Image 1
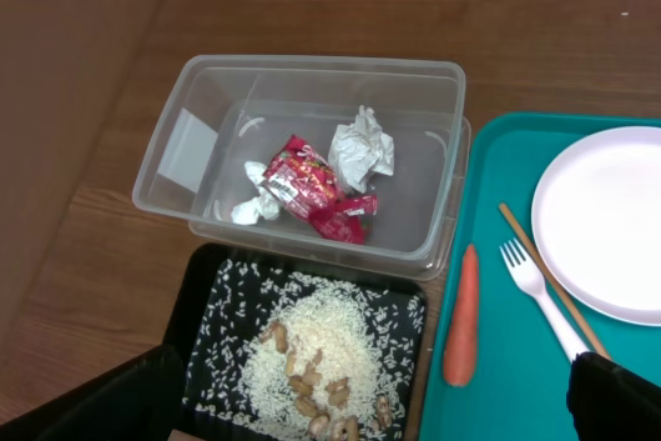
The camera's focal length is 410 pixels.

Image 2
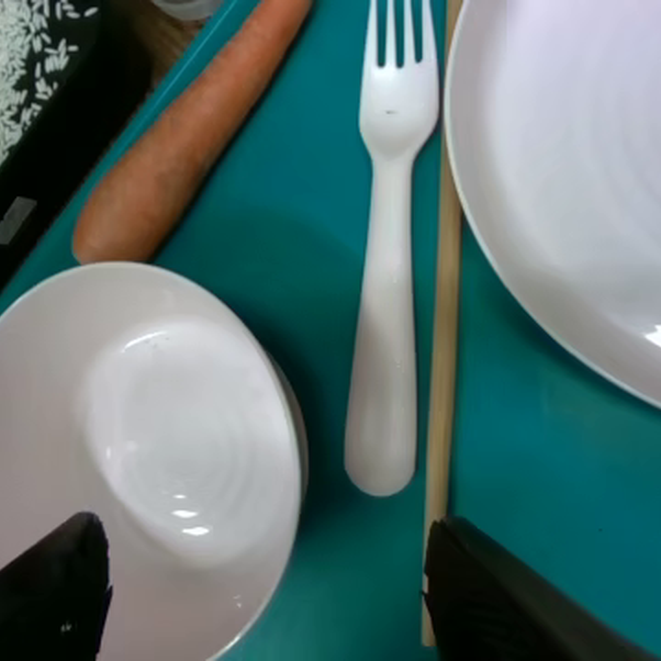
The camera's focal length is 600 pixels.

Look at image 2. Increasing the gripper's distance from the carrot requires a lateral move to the right.
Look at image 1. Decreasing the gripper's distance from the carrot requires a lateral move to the right.
